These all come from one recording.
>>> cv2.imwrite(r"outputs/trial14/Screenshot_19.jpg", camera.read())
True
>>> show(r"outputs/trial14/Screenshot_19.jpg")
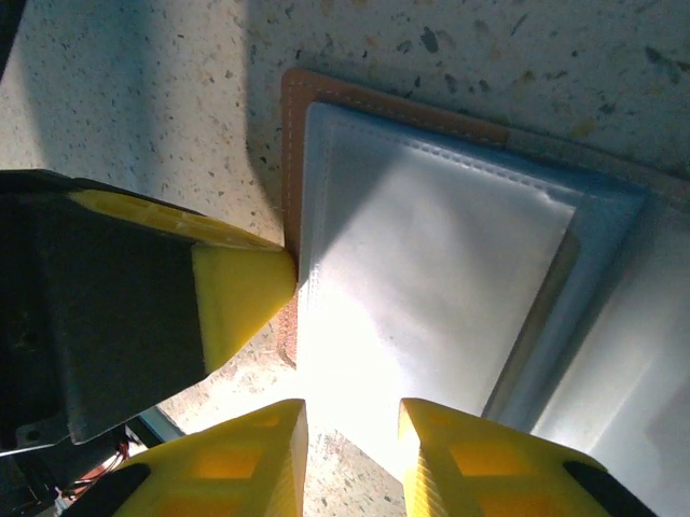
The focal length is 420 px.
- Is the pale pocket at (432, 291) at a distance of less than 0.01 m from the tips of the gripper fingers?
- No
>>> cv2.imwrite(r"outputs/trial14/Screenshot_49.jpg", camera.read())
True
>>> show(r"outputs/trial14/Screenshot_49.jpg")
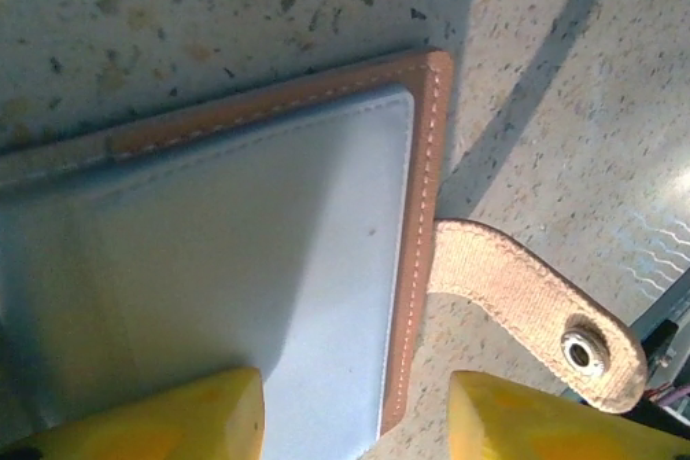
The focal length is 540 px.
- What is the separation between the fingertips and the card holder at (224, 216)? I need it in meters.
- 0.042 m
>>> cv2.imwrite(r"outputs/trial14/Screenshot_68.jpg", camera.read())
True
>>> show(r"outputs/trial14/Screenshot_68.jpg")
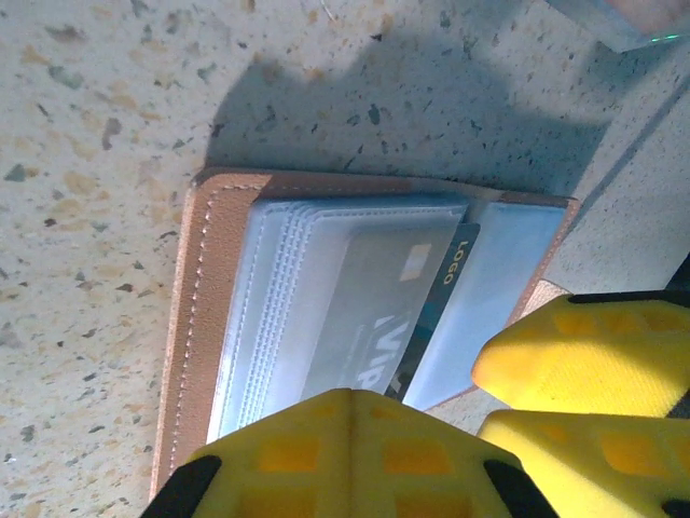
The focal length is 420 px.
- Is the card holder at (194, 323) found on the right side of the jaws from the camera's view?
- No
